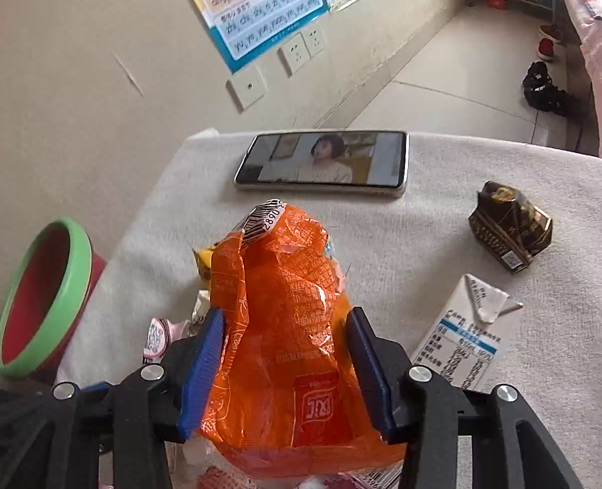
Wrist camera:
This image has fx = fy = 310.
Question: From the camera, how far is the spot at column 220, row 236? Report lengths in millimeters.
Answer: It's about 267mm away.

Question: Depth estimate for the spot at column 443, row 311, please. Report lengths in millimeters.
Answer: 133mm, roughly.

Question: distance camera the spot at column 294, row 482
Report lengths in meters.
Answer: Somewhere near 0.109m.

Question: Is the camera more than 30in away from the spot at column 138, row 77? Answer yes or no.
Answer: no

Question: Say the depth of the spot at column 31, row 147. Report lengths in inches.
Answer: It's 13.8in away.

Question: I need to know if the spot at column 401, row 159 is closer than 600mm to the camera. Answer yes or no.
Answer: yes

